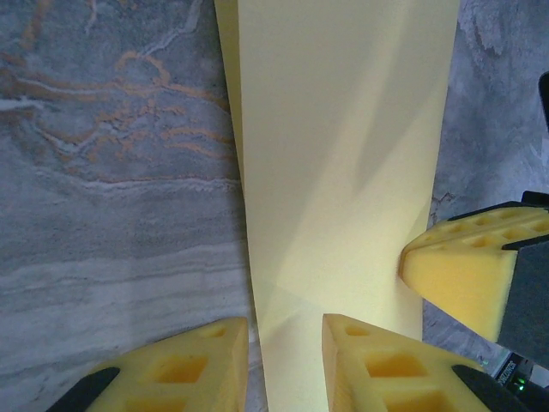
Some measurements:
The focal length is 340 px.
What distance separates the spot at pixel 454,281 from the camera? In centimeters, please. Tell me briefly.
Measured from the camera, the spot at pixel 454,281 is 12.7 cm away.

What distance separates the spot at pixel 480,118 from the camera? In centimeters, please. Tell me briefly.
Measured from the camera, the spot at pixel 480,118 is 17.1 cm away.

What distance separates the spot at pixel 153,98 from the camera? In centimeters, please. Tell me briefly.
Measured from the camera, the spot at pixel 153,98 is 6.6 cm away.

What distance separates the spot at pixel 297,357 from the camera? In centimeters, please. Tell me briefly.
Measured from the camera, the spot at pixel 297,357 is 11.0 cm away.

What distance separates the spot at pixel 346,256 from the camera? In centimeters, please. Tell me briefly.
Measured from the camera, the spot at pixel 346,256 is 11.7 cm away.

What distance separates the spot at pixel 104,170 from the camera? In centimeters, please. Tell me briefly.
Measured from the camera, the spot at pixel 104,170 is 6.2 cm away.

